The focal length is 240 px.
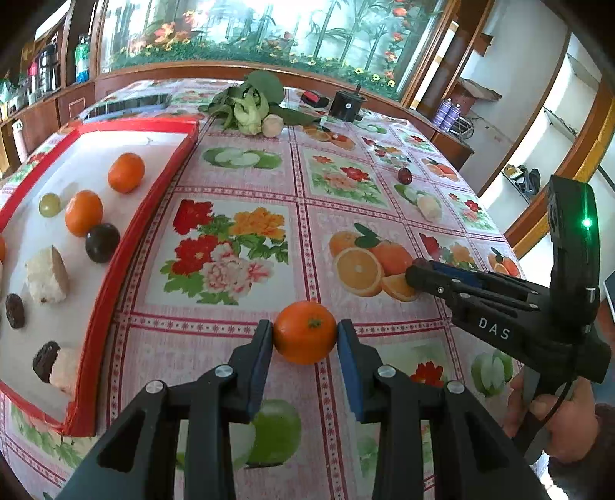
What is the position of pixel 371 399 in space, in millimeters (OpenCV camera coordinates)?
(22, 44, 67)

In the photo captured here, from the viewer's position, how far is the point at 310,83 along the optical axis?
0.933 m

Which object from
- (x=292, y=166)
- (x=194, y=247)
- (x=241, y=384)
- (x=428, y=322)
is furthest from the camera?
(x=292, y=166)

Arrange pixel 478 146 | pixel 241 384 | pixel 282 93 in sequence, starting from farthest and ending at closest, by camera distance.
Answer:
pixel 478 146
pixel 282 93
pixel 241 384

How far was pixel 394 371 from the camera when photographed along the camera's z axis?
7.5 cm

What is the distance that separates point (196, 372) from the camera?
10.8 cm

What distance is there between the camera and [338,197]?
23.3 cm

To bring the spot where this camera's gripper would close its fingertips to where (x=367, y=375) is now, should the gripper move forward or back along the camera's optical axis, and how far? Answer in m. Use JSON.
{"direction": "back", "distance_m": 0.056}

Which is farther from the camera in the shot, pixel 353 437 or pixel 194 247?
pixel 194 247

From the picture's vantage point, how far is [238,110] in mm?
254

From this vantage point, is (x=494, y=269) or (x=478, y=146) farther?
(x=478, y=146)

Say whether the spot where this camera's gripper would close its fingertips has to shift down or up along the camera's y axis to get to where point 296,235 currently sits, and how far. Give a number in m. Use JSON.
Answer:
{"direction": "up", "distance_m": 0.058}

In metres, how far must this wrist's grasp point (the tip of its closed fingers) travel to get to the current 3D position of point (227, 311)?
0.046

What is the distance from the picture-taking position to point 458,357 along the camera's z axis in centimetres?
16.0

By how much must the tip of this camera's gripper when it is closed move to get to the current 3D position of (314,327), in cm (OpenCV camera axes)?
(0.5, -0.6, -2.3)

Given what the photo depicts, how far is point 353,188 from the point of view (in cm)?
25.3

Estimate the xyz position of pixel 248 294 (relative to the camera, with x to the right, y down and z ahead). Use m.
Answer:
(-0.035, 0.018, 0.145)

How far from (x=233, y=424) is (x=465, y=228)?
36.0 cm

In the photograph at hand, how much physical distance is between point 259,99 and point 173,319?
1.049ft

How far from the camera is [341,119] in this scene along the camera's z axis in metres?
0.420

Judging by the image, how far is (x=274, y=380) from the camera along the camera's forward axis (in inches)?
4.67

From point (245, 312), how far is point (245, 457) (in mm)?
85

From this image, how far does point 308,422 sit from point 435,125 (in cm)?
161.0

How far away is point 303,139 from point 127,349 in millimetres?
315

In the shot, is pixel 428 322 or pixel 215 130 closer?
pixel 428 322

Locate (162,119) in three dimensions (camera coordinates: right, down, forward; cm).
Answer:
(-16.3, -16.7, 19.8)

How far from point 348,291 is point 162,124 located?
0.888ft
